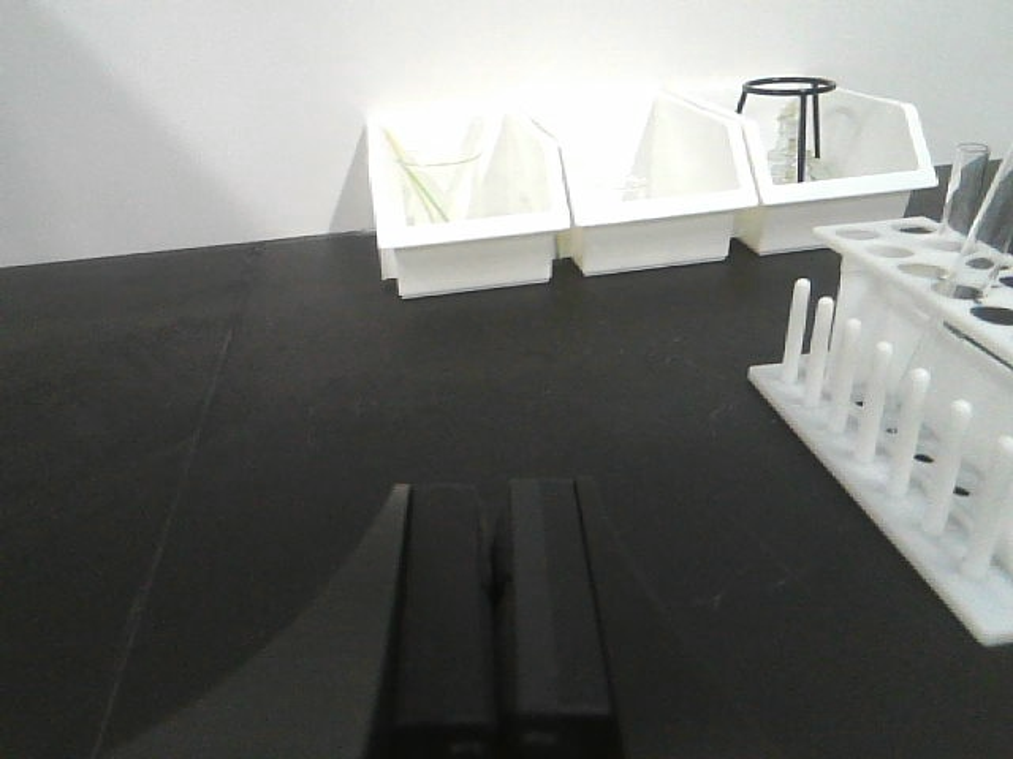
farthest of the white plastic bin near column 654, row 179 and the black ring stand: the white plastic bin
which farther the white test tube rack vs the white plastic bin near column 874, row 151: the white plastic bin
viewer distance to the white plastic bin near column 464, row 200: 30.0 inches
